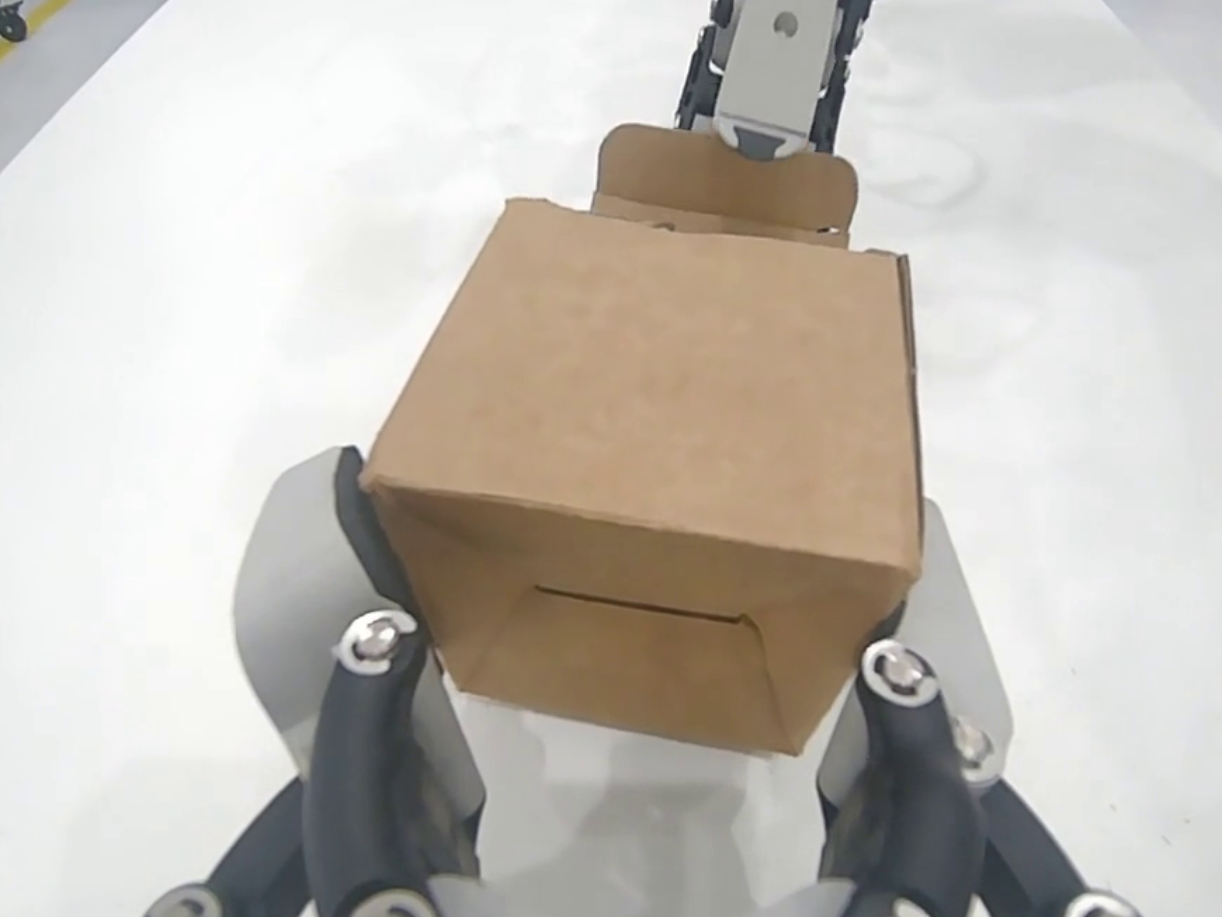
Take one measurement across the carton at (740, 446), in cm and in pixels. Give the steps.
Physical span ≈ 7.9 cm
Endpoints: (406, 385), (922, 480)
Apparent span = √((922 − 406)² + (480 − 385)²) = 525 px
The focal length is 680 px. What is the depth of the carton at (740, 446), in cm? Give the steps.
Depth = focal length × physical span / apparent span = 680 × 7.9 / 525 = 10.2 cm
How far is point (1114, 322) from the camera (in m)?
0.249
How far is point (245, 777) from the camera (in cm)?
14.8
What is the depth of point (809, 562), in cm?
8.9
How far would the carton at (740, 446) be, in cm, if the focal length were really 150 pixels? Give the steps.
Depth = focal length × physical span / apparent span = 150 × 7.9 / 525 = 2.3 cm
